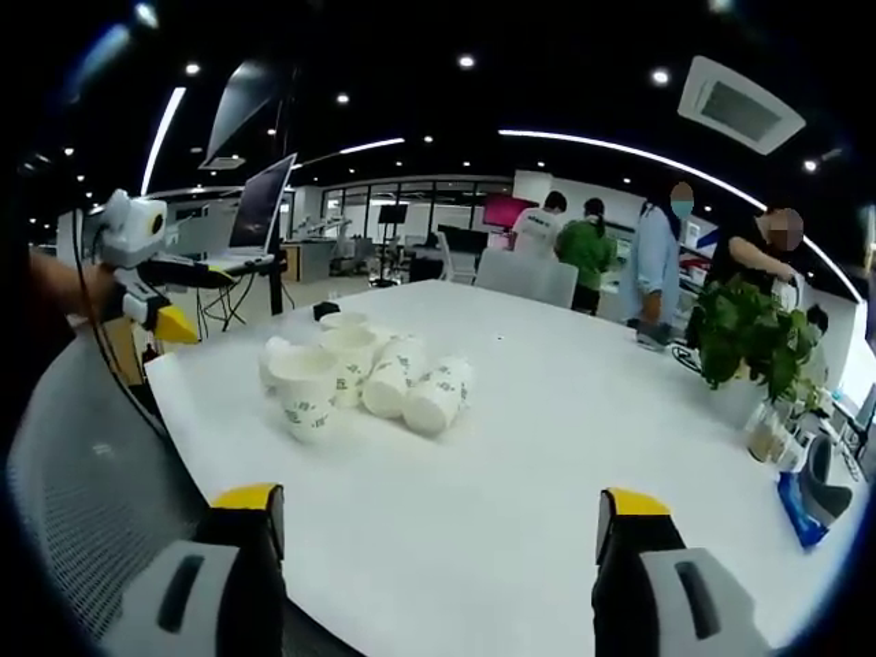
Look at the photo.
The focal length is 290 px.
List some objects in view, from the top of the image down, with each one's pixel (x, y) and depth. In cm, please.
- pink monitor screen: [503, 211]; 281.1 cm
- laptop: [258, 211]; 53.9 cm
- black monitor: [396, 214]; 422.9 cm
- gray office chair: [511, 273]; 120.2 cm
- small black object: [323, 308]; 64.2 cm
- white paper cup: [334, 320]; 39.2 cm
- white paper cup: [383, 334]; 41.4 cm
- white paper cup: [275, 345]; 33.4 cm
- white paper cup: [355, 348]; 32.2 cm
- white paper cup: [400, 366]; 33.3 cm
- white paper cup: [325, 396]; 24.8 cm
- white paper cup: [437, 400]; 29.2 cm

